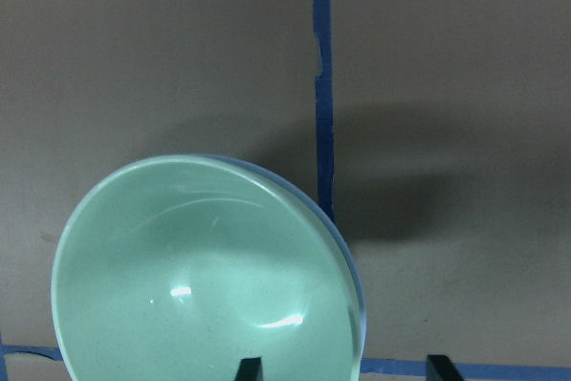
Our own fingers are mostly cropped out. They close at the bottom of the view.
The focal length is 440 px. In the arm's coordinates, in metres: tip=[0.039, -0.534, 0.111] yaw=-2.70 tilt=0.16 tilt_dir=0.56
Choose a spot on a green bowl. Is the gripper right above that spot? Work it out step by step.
Green bowl: at (196, 265)
Spot straight below the gripper: (350, 338)
Error right in the picture ~ -0.097 m
Error up in the picture ~ 0.018 m
Picture right, in the arm's axes = (cos(yaw), sin(yaw)) = (cos(-2.70), sin(-2.70)) = (-0.904, -0.427)
Picture up, in the arm's axes = (-sin(yaw), cos(yaw)) = (0.427, -0.904)
Move = error right * picture right + error up * picture up = -0.097 * (-0.904, -0.427) + 0.018 * (0.427, -0.904) = (0.095, 0.025) m
Goal = tip + move = (0.039, -0.534) + (0.095, 0.025) = (0.134, -0.509) m
Distance to move = sqrt(0.095**2 + 0.025**2) = 0.098 m
Lined up (within 0.02 m)? 0.098 >= 0.02, so no
